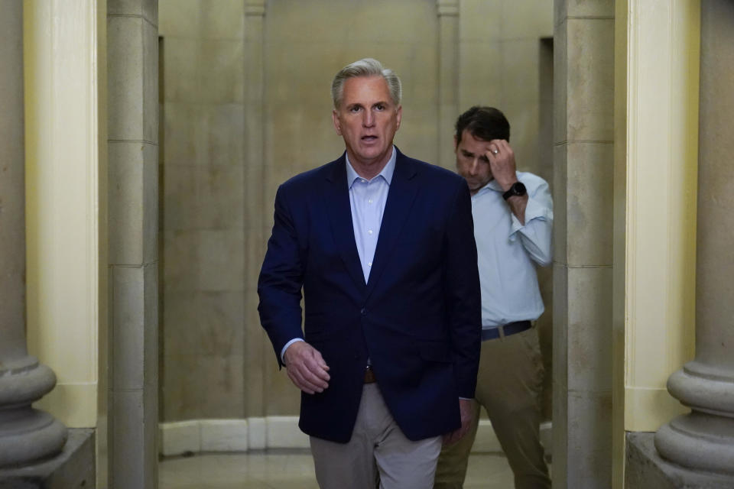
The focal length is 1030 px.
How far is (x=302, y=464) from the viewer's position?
6488 mm

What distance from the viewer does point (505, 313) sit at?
4348 millimetres

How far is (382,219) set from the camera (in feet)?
9.98

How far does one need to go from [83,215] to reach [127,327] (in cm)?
48

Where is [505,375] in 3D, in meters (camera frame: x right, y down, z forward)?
(0.59, 0.55, 4.34)

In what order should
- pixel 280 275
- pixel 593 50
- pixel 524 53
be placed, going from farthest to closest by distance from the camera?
pixel 524 53
pixel 593 50
pixel 280 275

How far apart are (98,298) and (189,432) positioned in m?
3.40

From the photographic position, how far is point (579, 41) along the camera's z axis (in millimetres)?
3654

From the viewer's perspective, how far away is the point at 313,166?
6754 millimetres

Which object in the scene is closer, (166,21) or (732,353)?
(732,353)

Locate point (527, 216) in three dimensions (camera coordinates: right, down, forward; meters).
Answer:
(0.67, -0.12, 4.27)

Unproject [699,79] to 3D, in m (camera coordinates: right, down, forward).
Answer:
(1.07, -0.53, 3.31)

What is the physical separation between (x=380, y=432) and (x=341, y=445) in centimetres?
13

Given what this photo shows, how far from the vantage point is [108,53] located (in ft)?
12.0

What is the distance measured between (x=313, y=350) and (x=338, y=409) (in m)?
0.25

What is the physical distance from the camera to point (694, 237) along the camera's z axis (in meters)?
3.38

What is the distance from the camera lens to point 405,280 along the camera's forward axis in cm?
301

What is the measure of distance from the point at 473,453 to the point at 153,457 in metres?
3.21

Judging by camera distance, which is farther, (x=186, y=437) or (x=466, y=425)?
(x=186, y=437)

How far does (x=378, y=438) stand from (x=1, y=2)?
1.81 m

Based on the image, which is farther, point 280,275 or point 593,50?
point 593,50

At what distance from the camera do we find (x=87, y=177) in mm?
3451

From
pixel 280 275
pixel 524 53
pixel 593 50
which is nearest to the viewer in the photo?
pixel 280 275
